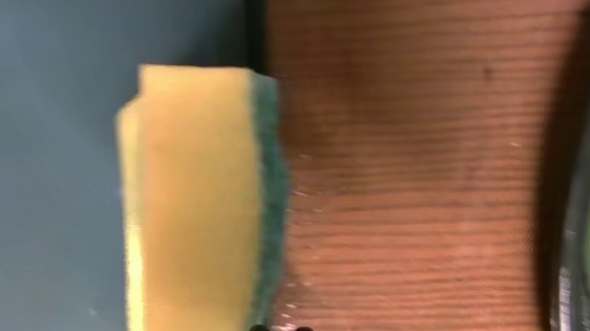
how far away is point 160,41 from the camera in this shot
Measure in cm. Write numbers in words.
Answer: Fifteen centimetres
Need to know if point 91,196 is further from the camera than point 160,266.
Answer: Yes
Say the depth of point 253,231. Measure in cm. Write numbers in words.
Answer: Nine centimetres
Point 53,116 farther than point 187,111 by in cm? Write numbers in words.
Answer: Six centimetres
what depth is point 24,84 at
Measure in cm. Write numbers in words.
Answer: Fifteen centimetres
